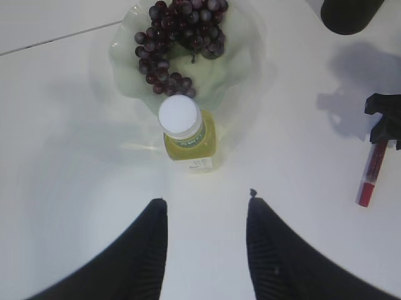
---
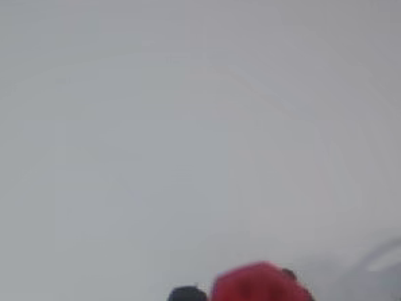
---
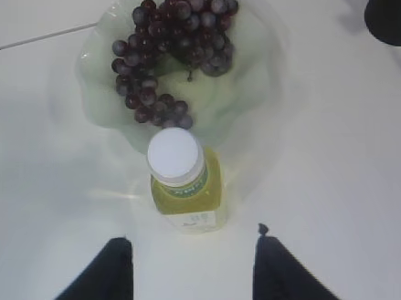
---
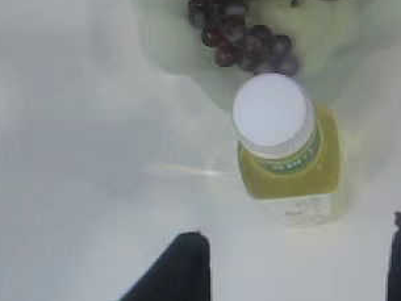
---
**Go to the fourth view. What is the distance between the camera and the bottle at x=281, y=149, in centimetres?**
31.7

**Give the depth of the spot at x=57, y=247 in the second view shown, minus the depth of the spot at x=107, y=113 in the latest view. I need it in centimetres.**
-10.3

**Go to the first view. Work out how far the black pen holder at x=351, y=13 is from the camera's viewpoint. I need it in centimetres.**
45.9

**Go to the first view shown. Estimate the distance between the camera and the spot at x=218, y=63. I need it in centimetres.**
51.5

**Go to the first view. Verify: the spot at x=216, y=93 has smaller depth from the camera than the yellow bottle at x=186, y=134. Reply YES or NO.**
NO

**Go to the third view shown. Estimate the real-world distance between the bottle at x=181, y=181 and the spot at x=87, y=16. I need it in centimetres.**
38.0

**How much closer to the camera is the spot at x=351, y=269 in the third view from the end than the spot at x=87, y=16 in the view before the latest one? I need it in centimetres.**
14.3

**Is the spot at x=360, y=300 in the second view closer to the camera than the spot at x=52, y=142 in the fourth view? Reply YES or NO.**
YES

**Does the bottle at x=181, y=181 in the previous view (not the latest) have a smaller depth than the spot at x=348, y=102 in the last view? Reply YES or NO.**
YES

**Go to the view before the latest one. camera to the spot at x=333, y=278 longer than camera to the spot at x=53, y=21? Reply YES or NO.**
NO

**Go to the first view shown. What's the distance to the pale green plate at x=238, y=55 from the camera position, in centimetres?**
47.7

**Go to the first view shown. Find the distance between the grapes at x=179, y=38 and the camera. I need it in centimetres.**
47.2

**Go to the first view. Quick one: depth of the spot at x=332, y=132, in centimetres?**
46.8

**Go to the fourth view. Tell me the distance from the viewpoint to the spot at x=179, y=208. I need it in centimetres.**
53.3

